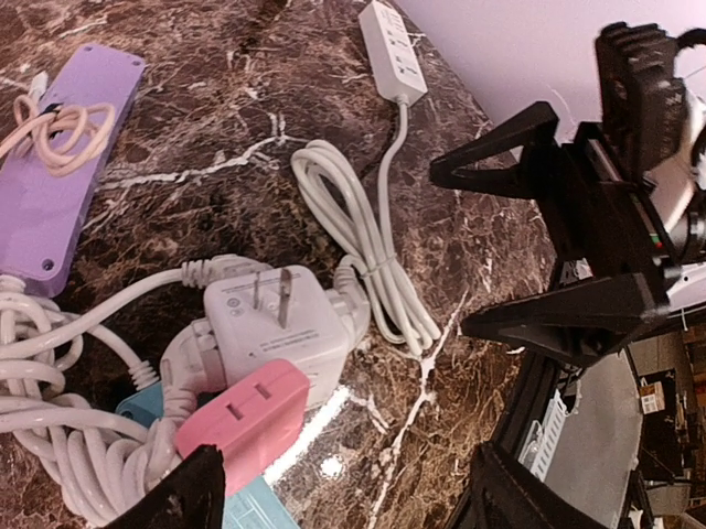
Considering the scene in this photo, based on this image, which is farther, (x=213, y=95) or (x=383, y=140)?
(x=383, y=140)

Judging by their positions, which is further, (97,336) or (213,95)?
(213,95)

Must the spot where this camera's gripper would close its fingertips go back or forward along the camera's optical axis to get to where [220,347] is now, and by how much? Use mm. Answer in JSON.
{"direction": "forward", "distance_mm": 60}

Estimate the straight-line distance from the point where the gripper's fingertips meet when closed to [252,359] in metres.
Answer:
0.069

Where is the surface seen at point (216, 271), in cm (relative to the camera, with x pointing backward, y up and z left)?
(-19.5, -0.3, 6.7)

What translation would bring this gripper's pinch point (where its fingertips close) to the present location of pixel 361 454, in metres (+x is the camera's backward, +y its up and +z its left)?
(-0.148, -0.076, -0.010)

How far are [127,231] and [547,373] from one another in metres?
0.466

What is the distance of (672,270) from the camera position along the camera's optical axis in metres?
0.117

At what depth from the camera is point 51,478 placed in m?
0.131

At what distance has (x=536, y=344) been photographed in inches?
6.24

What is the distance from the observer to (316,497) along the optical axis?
211 mm

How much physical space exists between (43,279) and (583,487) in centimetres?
63.4

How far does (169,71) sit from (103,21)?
0.263ft

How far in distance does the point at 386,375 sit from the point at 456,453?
104 millimetres

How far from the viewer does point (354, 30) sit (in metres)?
0.405

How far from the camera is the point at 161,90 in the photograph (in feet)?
0.768

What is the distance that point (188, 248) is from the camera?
0.710ft

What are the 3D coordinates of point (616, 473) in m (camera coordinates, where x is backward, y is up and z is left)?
(-0.491, -0.377, -0.495)

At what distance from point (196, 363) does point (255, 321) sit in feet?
0.104

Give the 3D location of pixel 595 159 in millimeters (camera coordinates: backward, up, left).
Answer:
(-164, 56, -133)

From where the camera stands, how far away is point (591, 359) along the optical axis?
15.3cm

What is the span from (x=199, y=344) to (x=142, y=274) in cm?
7.4

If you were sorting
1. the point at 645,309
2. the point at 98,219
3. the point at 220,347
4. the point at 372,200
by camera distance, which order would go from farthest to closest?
the point at 372,200, the point at 98,219, the point at 220,347, the point at 645,309

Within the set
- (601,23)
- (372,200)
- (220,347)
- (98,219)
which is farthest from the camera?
(601,23)

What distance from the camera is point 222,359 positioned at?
0.151 metres

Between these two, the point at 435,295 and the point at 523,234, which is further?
the point at 523,234

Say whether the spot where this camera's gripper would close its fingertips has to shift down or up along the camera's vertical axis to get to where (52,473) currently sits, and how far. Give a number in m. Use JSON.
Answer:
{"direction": "down", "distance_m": 0.036}
